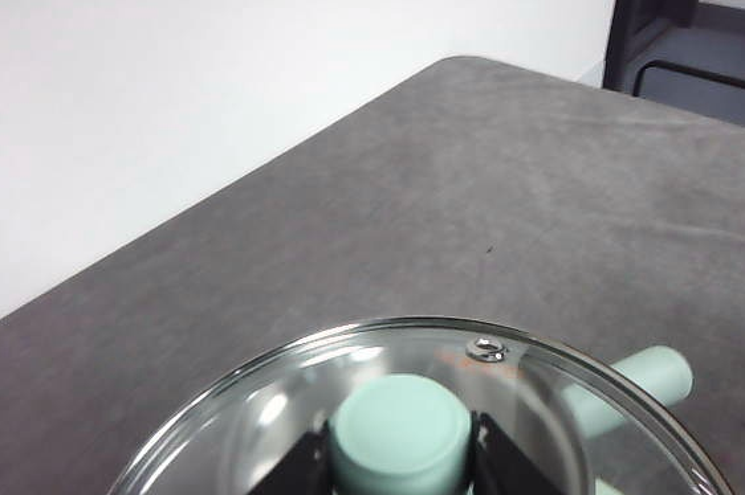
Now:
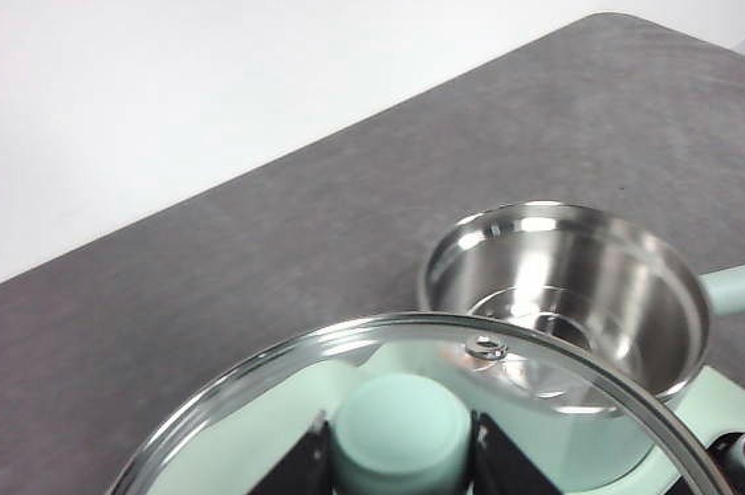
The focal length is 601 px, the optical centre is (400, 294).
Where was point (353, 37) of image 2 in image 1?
[167, 116]
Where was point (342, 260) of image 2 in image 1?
[174, 387]
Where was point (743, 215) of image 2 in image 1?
[616, 265]
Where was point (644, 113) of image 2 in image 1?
[504, 161]
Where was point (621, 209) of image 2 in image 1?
[490, 276]
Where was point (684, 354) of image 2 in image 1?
out of view
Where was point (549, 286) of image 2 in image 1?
hidden
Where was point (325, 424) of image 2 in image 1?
on the gripper
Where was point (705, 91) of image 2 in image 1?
[562, 131]
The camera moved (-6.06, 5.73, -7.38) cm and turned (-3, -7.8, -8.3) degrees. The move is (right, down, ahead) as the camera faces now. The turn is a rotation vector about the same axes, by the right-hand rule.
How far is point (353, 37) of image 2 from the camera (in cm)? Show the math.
Match in image 1: (167, 116)
Lens distortion: small
Without the rotation = (167, 116) rotated by (3, 7.8, 8.3) degrees = (283, 63)
Parallax in x = 283 - 353 = -70 px
Pixels from centre = 283 - 400 = -117 px
Depth = (focal length × move right - pixels from centre × move ahead) / parallax = (601 × (-6.06) - (-117) × (-7.38)) / (-70) = (-3642.06 - 863.46) / (-70) = -4505.52 / (-70) = 64.4 cm
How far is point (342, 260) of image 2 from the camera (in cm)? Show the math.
Match in image 1: (174, 387)
Lens distortion: small
Without the rotation = (174, 387) rotated by (3, 7.8, 8.3) degrees = (256, 326)
Parallax in x = 256 - 342 = -86 px
Pixels from centre = 256 - 400 = -144 px
Depth = (focal length × move right - pixels from centre × move ahead) / parallax = (601 × (-6.06) - (-144) × (-7.38)) / (-86) = (-3642.06 - 1062.72) / (-86) = -4704.78 / (-86) = 54.7 cm
